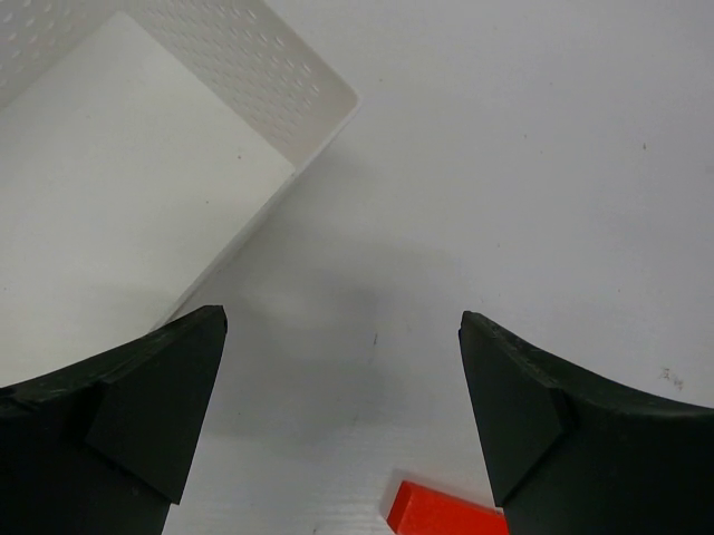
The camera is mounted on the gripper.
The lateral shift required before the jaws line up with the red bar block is 4.2 cm to the right.
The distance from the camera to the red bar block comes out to 24.0 cm.
